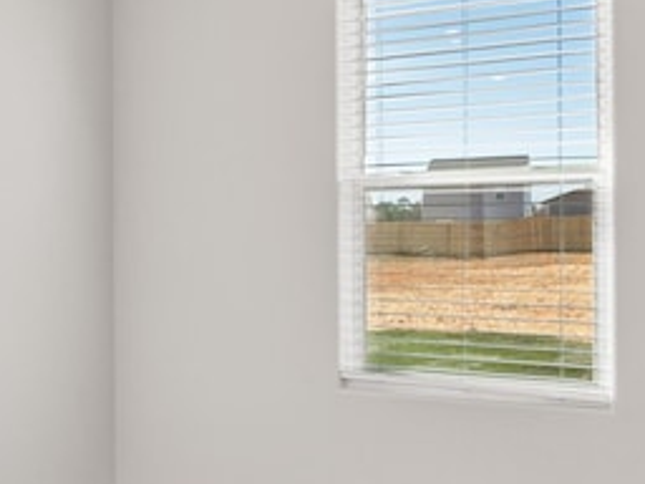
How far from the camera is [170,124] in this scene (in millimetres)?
3554

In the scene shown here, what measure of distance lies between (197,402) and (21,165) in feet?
3.74

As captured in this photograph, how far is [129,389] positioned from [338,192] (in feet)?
3.95

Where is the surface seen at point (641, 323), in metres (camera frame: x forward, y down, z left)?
(2.91, 0.26, -0.97)

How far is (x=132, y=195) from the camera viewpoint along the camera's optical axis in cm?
362

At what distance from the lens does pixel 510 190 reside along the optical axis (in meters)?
3.10

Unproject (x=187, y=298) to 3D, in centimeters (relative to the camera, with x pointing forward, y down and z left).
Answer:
(351, 23, 54)

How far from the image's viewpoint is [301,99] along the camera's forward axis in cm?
334

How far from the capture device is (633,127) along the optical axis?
9.61ft

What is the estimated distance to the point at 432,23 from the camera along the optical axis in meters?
3.20

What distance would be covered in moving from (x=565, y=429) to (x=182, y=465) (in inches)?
57.8

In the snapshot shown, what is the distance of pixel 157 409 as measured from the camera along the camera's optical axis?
356 cm

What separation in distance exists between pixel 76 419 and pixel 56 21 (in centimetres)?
153

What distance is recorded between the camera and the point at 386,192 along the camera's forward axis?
327cm

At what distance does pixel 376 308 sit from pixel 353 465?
57 cm

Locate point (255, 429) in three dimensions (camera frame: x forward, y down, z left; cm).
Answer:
(339, 72, 26)

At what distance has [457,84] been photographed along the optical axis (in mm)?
3158

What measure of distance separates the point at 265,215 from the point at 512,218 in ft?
2.91
